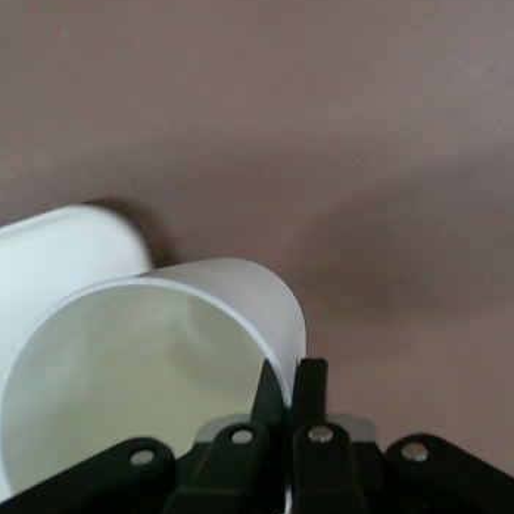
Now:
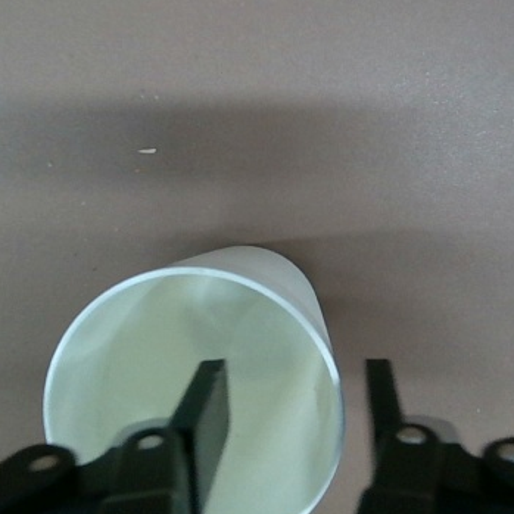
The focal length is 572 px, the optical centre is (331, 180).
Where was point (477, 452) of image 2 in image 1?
on the gripper
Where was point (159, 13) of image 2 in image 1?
out of view
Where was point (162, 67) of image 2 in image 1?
out of view
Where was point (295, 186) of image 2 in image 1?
out of view
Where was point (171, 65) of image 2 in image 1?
out of view
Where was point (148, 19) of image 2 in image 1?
out of view
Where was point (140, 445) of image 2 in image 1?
on the gripper
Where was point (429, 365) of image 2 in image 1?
out of view
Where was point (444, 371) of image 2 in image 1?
out of view
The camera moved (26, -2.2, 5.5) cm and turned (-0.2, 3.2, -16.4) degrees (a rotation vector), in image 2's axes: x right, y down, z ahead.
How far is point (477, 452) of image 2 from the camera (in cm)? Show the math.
Match in image 1: it moves with the camera, so can't triangulate
Depth by eye ≈ 22.2 cm
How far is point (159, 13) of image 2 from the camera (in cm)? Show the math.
Match in image 1: out of view, so can't triangulate
Depth by eye ≈ 21.2 cm
